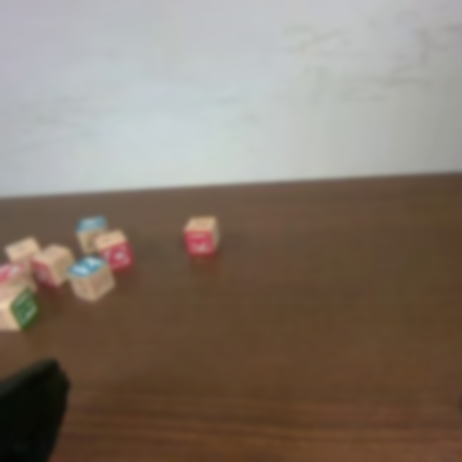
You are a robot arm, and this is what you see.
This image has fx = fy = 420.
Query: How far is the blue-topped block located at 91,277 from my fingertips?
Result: 35.3 cm
